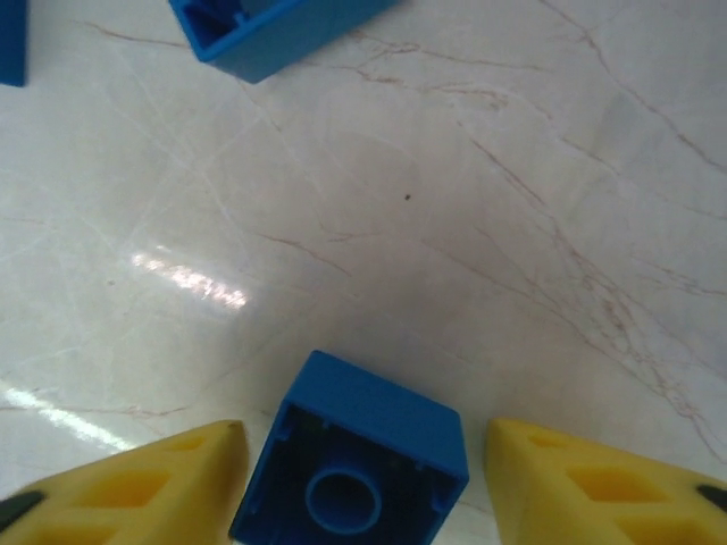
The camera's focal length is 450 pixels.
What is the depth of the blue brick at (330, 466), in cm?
7.3
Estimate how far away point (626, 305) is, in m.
0.082
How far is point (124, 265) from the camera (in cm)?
9.5
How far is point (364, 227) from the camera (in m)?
0.086
